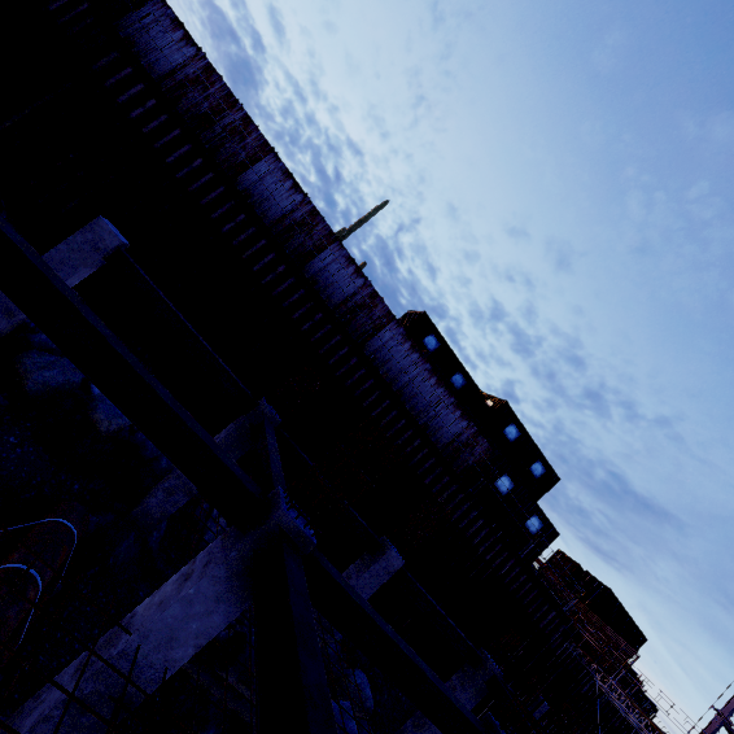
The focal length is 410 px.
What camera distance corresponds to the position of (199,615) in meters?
4.52

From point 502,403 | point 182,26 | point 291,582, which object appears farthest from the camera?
point 502,403

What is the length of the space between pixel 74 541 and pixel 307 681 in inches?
249

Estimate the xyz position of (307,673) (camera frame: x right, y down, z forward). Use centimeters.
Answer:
(-40, 207, 290)

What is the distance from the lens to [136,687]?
160 inches

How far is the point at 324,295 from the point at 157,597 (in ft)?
42.4

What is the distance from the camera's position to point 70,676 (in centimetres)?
456

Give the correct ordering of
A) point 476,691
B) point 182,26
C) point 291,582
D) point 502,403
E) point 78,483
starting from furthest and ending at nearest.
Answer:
point 502,403
point 182,26
point 476,691
point 78,483
point 291,582

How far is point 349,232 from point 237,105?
13586mm

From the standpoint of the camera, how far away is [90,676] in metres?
4.30

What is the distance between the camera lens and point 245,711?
303 inches

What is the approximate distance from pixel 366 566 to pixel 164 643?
7071mm

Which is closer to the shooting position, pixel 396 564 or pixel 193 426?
pixel 193 426

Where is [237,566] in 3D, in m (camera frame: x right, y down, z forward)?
(-1.39, 2.14, 4.56)

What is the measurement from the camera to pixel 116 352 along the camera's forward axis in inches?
158

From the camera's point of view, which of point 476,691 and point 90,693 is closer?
point 90,693

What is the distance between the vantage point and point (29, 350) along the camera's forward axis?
8671mm

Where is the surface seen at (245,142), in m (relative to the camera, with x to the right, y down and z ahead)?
(-4.45, -8.31, 14.79)

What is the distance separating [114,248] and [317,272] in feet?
28.8

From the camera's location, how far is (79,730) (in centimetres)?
435

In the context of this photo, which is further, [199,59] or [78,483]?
[199,59]

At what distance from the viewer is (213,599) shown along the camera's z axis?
14.9ft

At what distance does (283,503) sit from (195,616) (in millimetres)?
1448
